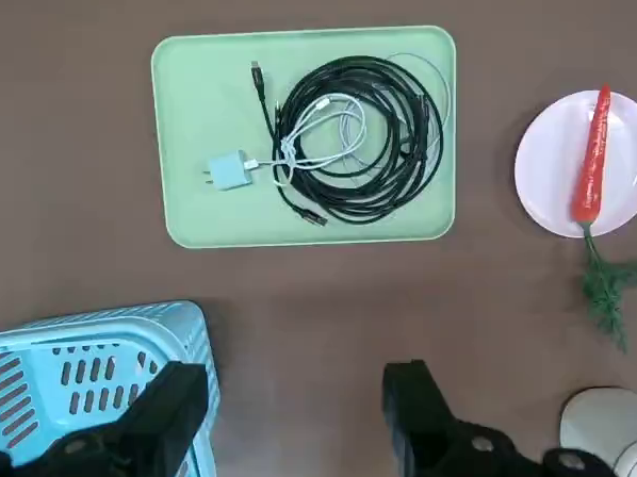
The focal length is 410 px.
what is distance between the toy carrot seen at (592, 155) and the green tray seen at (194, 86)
My estimate is 0.509m.

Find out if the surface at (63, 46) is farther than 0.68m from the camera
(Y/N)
N.

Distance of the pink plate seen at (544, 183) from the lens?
About 0.529m.

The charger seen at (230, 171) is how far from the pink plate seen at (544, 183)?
I get 0.407m.

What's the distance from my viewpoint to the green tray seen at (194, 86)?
Its depth is about 0.524m.

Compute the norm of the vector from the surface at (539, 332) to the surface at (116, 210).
Roughly 0.602m.

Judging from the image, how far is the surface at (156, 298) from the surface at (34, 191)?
Best guess: 0.213m.

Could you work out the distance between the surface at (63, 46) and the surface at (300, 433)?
Estimated: 0.610m.

